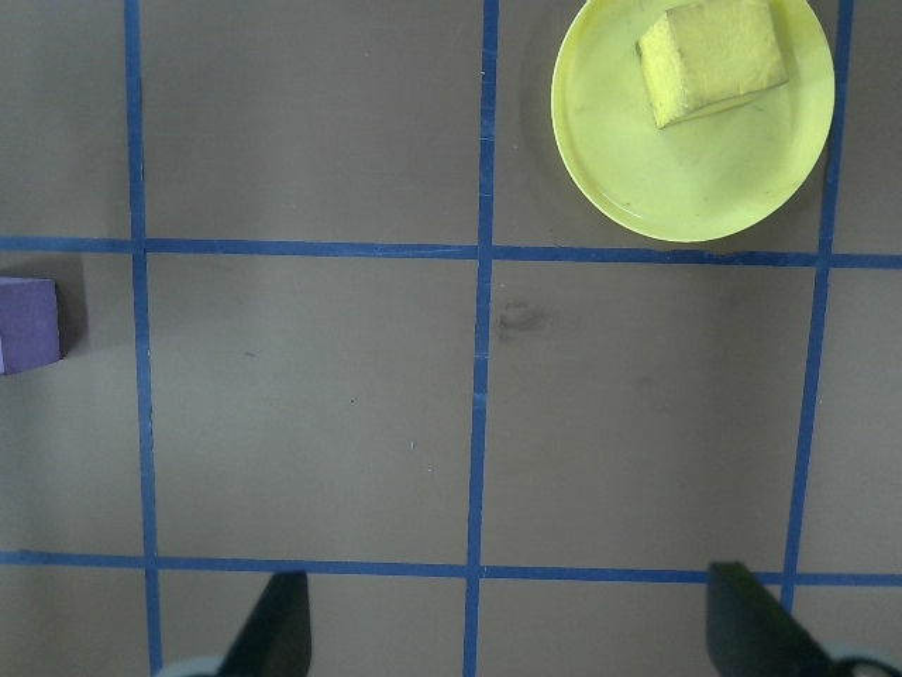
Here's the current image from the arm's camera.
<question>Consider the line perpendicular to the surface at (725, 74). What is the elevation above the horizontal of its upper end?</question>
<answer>Approximately 88 deg</answer>
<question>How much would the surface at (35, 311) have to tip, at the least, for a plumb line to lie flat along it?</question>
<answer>Approximately 1 deg</answer>
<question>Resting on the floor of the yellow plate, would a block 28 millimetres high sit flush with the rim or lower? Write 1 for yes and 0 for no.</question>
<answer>0</answer>
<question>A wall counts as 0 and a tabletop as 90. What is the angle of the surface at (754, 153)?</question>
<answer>Approximately 86 deg</answer>
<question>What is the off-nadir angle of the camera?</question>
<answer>Approximately 9 deg</answer>
